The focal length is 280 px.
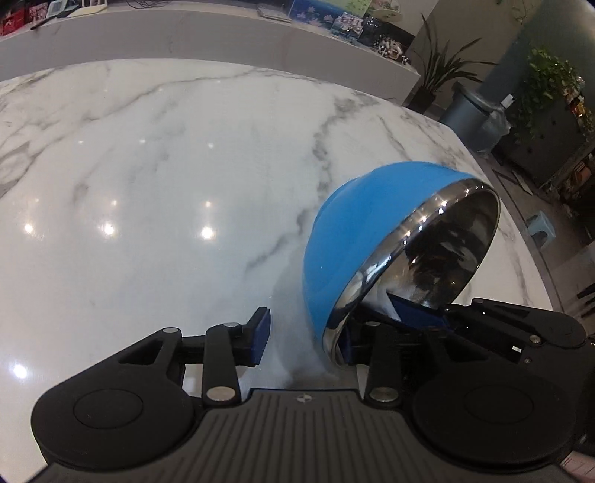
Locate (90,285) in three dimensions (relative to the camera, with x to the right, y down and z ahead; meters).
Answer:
(-0.136, 0.025, 0.138)

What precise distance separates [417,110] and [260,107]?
1.62 meters

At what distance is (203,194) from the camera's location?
0.21m

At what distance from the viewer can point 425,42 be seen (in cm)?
128.2

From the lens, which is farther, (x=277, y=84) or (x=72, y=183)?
(x=277, y=84)

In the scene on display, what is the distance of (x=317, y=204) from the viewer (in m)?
0.24

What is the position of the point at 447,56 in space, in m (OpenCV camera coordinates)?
(0.902, -1.196, 1.252)

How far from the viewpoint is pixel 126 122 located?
0.22 metres

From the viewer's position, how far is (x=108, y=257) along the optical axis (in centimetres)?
15.3

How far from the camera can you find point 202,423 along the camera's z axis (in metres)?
0.05

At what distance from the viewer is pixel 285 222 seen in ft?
0.72

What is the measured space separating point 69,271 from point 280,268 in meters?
0.15

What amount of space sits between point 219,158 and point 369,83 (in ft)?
4.61

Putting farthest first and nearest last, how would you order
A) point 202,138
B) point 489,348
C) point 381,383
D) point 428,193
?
point 202,138 → point 489,348 → point 428,193 → point 381,383

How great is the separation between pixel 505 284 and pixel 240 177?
0.35 metres

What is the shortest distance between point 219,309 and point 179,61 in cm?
36.7

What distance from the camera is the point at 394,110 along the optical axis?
17.75 inches

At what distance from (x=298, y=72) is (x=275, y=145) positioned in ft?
3.94

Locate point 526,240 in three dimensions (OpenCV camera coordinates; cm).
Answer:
(149.0, -4.9, 141.2)

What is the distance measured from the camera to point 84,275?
0.14 m

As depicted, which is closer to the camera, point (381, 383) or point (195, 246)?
point (381, 383)

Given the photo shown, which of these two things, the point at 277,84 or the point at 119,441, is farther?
the point at 277,84

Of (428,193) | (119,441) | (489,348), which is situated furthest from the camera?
(489,348)
